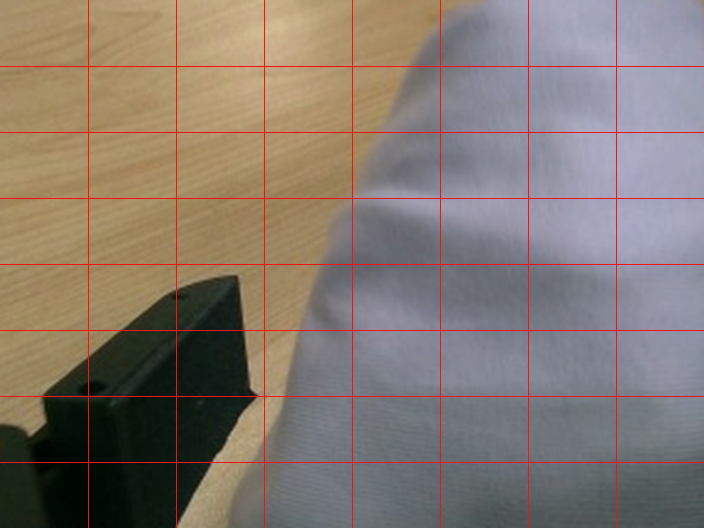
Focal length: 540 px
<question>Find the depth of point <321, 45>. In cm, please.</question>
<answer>23.1 centimeters from the camera.</answer>
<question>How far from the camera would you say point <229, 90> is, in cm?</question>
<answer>I'd say 21.1 centimeters.</answer>
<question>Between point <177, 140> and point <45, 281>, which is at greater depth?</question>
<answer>Point <177, 140>.</answer>
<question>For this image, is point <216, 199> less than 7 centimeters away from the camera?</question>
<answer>no</answer>
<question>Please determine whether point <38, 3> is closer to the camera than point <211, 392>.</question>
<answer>no</answer>
